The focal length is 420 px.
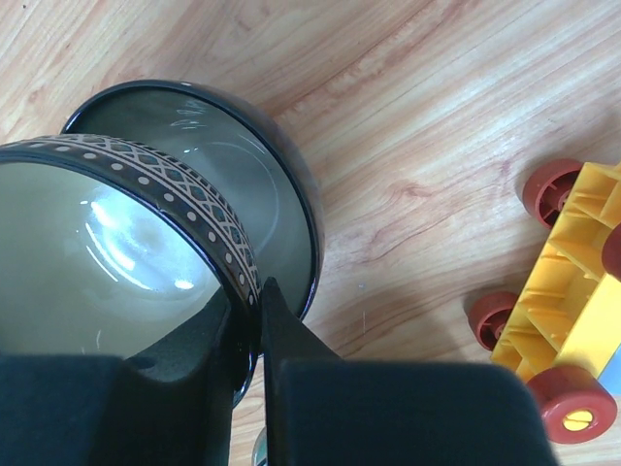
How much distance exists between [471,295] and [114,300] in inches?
6.56

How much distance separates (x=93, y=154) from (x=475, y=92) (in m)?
0.151

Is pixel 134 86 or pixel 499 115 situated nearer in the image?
pixel 134 86

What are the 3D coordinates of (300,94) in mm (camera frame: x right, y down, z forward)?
(-5, -65, 197)

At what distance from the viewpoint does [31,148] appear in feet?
0.326

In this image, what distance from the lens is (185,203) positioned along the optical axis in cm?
10.7

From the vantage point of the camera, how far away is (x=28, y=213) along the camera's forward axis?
13.8 centimetres

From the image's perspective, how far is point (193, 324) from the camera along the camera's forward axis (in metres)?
0.096

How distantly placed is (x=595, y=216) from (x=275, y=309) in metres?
0.121

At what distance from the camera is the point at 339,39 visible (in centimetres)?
18.4

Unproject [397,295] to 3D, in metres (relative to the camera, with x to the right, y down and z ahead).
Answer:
(0.045, 0.033, 0.224)

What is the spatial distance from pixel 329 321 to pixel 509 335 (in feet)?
0.298

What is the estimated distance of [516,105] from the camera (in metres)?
0.178

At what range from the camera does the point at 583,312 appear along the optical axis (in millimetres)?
154

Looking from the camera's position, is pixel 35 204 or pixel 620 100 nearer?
pixel 35 204

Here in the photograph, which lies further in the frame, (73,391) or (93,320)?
(93,320)

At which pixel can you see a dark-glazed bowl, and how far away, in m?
[84,262], 0.158 m

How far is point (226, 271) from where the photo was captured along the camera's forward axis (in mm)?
108
